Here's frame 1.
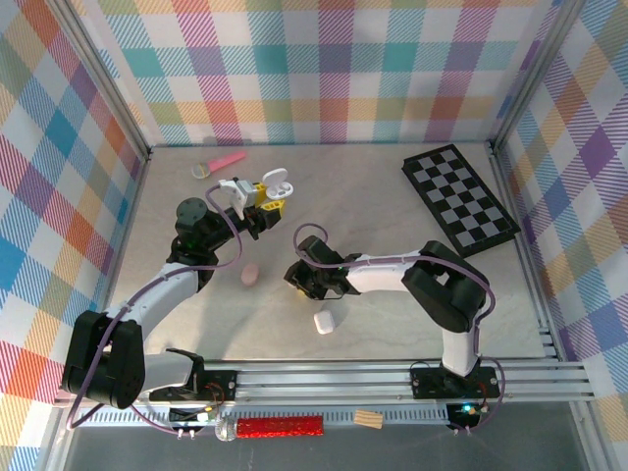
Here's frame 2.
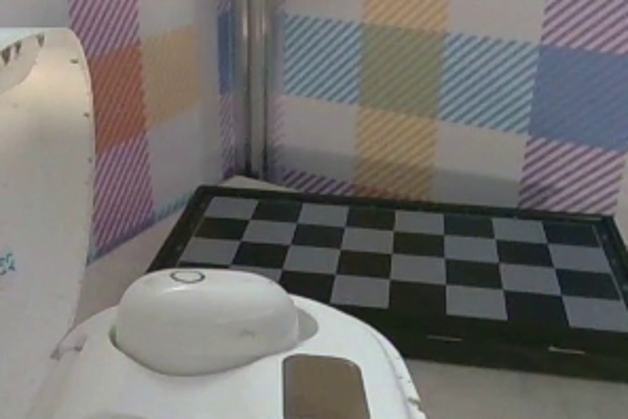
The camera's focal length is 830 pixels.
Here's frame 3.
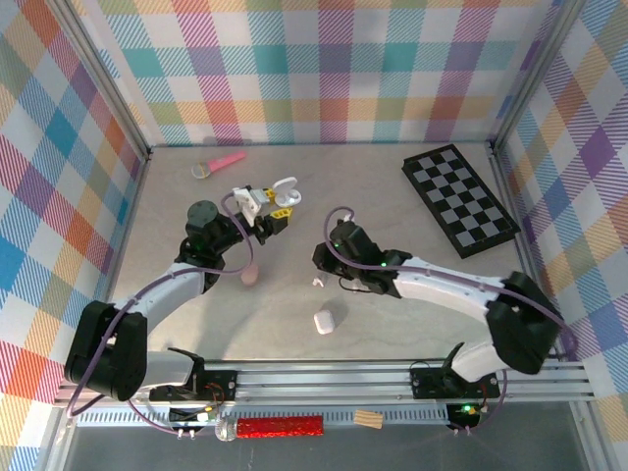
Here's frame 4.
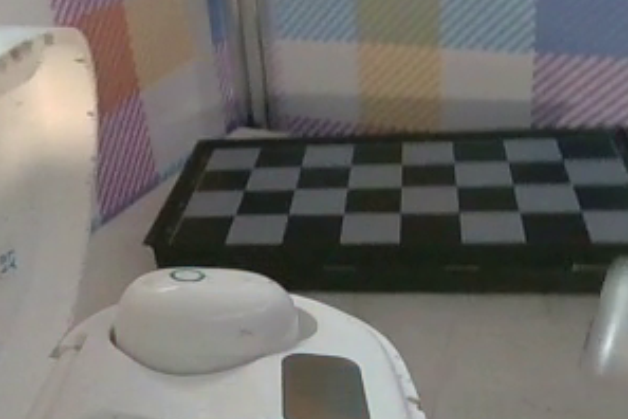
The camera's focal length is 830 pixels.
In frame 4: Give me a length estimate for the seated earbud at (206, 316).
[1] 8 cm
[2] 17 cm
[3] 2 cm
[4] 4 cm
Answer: [3]
